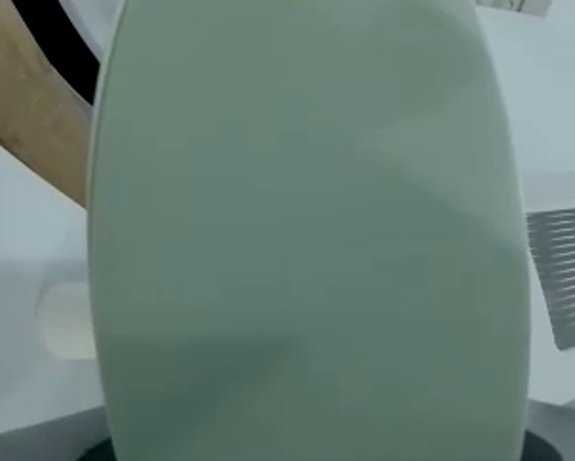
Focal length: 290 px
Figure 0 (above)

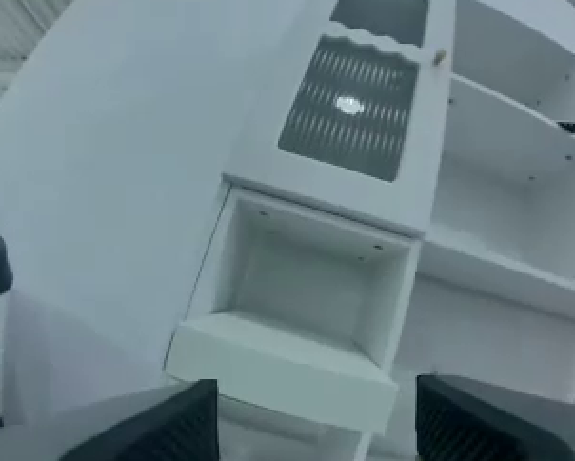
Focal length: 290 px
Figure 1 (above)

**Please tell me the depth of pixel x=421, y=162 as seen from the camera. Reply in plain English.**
I'd say 38.3 centimetres.

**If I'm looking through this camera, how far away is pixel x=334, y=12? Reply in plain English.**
The camera is 46.2 centimetres from pixel x=334, y=12.

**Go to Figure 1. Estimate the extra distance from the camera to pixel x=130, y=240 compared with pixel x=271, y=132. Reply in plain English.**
22.4 centimetres, approximately.

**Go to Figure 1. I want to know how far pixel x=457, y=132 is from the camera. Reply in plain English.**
Roughly 55.8 centimetres.

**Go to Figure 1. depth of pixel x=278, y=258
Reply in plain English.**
I'd estimate 59.7 centimetres.

